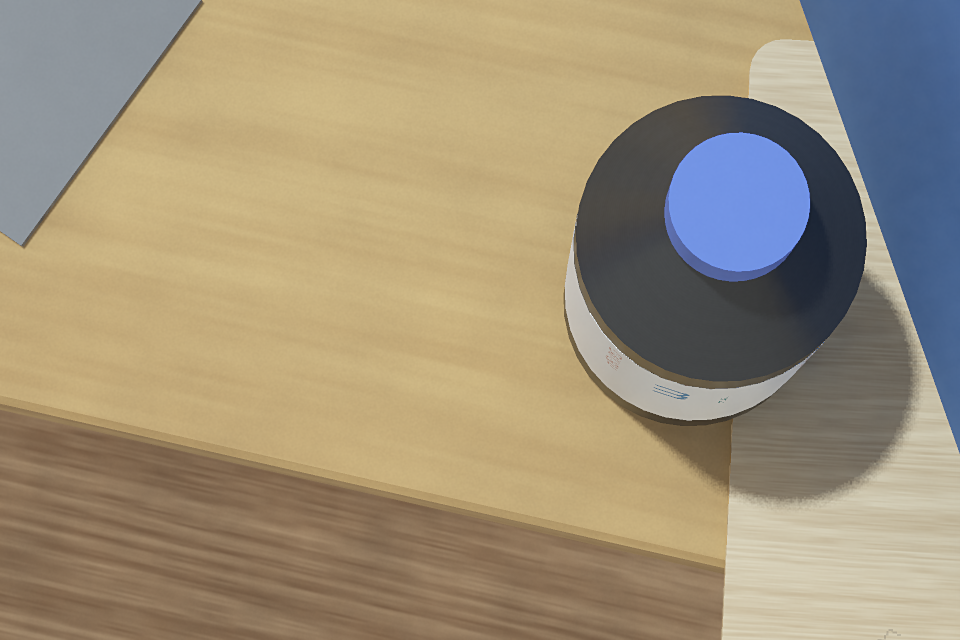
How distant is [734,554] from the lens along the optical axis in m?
0.657

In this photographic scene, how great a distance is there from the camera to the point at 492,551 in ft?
5.071

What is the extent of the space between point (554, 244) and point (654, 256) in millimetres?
121

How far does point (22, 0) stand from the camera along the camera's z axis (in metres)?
0.680

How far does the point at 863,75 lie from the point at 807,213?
0.111m

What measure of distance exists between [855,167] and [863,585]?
0.365ft

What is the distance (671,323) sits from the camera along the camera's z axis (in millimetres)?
559

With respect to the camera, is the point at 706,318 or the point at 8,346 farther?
the point at 8,346

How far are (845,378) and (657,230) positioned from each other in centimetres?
13.2

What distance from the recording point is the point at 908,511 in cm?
65.9

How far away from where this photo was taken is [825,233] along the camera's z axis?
55.8 centimetres

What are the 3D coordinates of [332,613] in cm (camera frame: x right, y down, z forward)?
(-9.0, 18.0, 154.0)

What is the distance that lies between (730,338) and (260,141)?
173 millimetres

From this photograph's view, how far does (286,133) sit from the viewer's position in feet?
2.221

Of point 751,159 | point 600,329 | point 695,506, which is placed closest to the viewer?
point 751,159

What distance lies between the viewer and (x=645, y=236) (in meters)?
0.554

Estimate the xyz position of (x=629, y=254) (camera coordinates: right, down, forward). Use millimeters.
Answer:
(33, -15, 559)

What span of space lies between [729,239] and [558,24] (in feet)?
0.544

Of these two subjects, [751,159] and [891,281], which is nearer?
[751,159]

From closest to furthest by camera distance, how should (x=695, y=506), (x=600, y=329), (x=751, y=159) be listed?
(x=751, y=159) → (x=600, y=329) → (x=695, y=506)

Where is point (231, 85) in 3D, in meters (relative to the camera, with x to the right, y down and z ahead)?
(-0.067, -0.063, 0.679)

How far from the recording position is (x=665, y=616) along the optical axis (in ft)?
5.050

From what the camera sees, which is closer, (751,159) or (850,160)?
(751,159)
